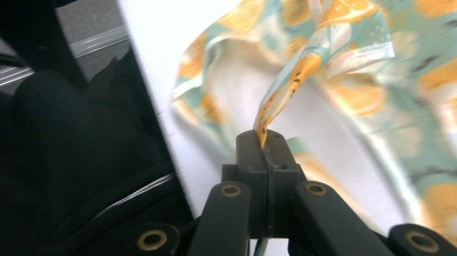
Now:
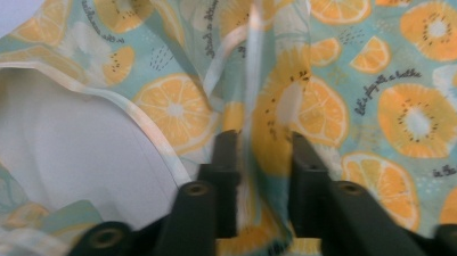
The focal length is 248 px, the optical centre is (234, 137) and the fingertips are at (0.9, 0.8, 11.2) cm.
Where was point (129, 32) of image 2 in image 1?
[300, 26]
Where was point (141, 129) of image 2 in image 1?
[323, 96]
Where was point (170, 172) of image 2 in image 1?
[350, 129]
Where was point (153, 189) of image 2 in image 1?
[339, 140]
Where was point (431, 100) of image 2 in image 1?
out of view
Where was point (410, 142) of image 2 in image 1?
out of view
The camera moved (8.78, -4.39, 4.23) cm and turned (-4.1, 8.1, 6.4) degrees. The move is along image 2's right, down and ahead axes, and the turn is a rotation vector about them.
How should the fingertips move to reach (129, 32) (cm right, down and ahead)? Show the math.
Same point in image 1: (300, 26)
Lens distortion: small
Corrected for the turn = (300, 26) rotated by (4.1, -8.1, -6.4) degrees = (252, 2)
Shift in x = 252 - 129 = 123 px
Pixels from centre = 252 - 234 = 18 px
Depth = (focal length * move right - pixels from centre * move ahead) / shift = (248 * 8.78 - 18 * 4.23) / 123 = (2177.44 - 76.14) / 123 = 2101.3 / 123 = 17.1 cm
Right of the camera = (x - centre x) * depth / focal length = (129 - 234) * 17.1 / 248 = -7.2 cm
Down from the camera = (y - centre y) * depth / focal length = (32 - 137) * 17.1 / 248 = -7.2 cm
From the fingertips = (right, down, depth) - fingertips = (-7.2, -7.2, 17.1) - (0.9, 0.8, 11.2) = (-8.1, -8.0, 5.9) cm
Between the fingers? no
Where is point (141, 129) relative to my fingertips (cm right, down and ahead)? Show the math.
Same point in image 1: (323, 96)
Lens distortion: small
Corrected for the turn = (323, 96) rotated by (4.1, -8.1, -6.4) degrees = (280, 72)
Shift in x = 280 - 141 = 139 px
Pixels from centre = 280 - 234 = 46 px
Depth = (focal length * move right - pixels from centre * move ahead) / shift = (248 * 8.78 - 46 * 4.23) / 139 = (2177.44 - 194.58) / 139 = 1982.86 / 139 = 14.3 cm
Right of the camera = (x - centre x) * depth / focal length = (141 - 234) * 14.3 / 248 = -5.4 cm
Down from the camera = (y - centre y) * depth / focal length = (129 - 137) * 14.3 / 248 = -0.5 cm
From the fingertips = (right, down, depth) - fingertips = (-5.4, -0.5, 14.3) - (0.9, 0.8, 11.2) = (-6.3, -1.3, 3.1) cm
Between the fingers? no
